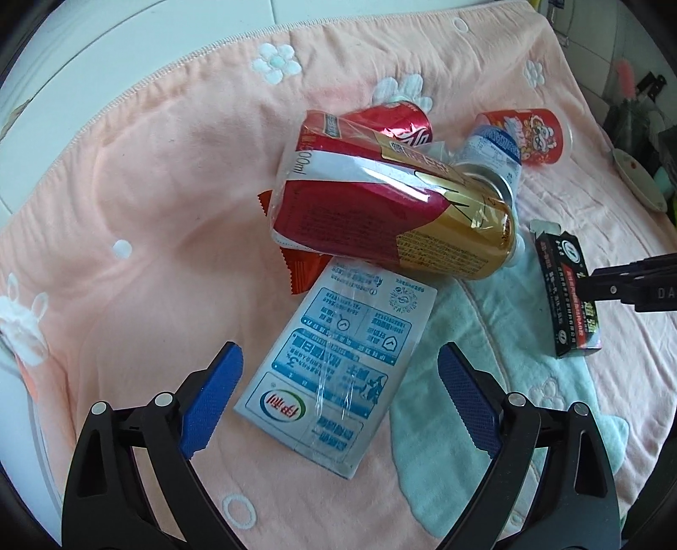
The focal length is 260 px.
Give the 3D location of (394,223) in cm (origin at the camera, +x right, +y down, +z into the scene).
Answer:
(2.4, -2.3, 11.5)

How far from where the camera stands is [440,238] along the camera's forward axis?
0.12m

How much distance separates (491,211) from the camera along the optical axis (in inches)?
4.98

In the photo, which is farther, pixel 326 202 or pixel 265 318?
pixel 265 318

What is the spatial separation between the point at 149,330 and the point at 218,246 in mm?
96

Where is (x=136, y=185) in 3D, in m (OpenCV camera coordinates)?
(-0.165, -0.071, 0.154)

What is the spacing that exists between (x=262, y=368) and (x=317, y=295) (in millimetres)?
47

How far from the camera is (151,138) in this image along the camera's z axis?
13.9cm

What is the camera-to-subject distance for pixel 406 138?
20.4 cm

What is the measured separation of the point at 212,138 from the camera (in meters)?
0.17

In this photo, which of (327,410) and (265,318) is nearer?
(327,410)

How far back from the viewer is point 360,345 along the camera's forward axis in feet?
0.39

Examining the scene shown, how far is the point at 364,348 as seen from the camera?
119mm

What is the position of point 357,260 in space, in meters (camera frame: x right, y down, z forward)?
(0.009, -0.007, 0.147)

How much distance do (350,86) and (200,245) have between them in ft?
0.64

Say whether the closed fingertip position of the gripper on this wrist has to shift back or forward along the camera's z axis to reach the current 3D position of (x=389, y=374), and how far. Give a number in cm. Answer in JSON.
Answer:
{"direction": "back", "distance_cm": 1.9}

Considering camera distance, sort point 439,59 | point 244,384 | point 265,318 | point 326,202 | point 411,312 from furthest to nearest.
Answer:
point 439,59
point 265,318
point 244,384
point 411,312
point 326,202

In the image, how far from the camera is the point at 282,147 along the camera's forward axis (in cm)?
20.7

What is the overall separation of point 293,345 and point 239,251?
4.56 inches

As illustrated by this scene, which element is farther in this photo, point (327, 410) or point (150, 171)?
point (150, 171)

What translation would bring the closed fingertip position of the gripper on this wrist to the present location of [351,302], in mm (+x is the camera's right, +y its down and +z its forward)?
(6, -20, 2)

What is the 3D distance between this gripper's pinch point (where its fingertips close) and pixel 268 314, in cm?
6.7

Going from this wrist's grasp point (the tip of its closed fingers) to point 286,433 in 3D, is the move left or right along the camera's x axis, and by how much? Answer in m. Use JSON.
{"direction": "left", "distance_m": 0.024}

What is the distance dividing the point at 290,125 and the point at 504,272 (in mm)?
212

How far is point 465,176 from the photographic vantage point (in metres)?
0.14

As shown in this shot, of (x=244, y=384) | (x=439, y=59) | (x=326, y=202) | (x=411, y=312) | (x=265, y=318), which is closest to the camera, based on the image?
(x=326, y=202)

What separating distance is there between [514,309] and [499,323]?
0.02 metres
